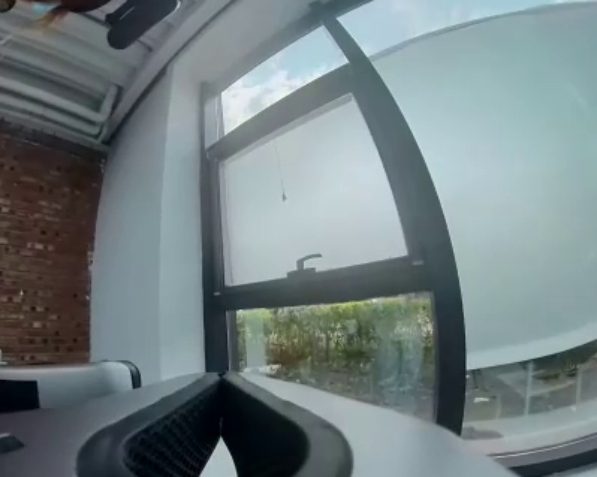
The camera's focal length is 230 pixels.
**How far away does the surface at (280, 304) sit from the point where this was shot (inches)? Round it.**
34 in

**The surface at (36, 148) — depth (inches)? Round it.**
38 in

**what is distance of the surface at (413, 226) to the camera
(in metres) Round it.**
0.70 m

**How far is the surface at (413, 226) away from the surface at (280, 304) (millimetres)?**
537 mm

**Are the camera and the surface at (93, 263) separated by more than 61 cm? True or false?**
True

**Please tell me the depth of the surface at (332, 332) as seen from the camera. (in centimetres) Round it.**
79 cm

